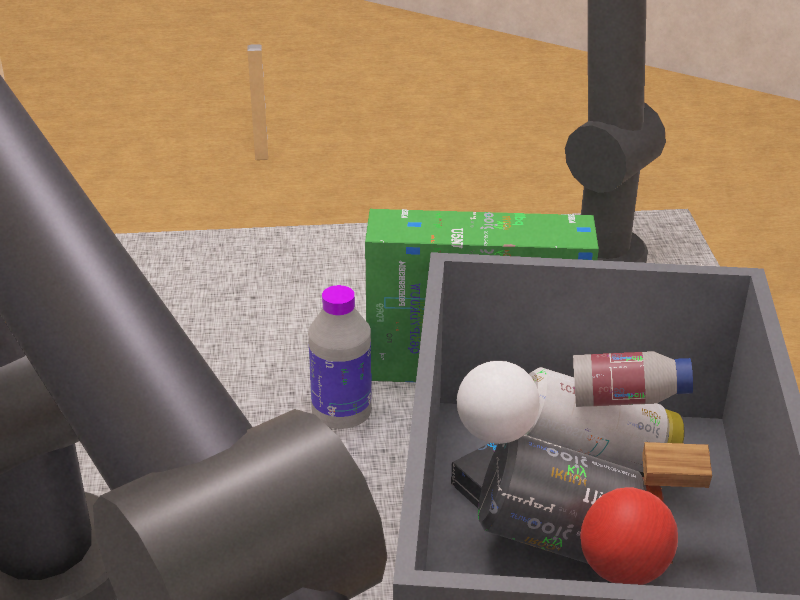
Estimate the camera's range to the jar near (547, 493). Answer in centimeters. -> ~97.6 cm
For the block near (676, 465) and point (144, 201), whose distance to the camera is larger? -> point (144, 201)
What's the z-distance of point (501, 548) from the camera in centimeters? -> ~105.5 cm
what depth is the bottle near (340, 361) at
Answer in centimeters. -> ~113.9 cm
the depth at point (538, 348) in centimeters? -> ~116.6 cm
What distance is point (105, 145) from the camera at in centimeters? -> ~332.7 cm
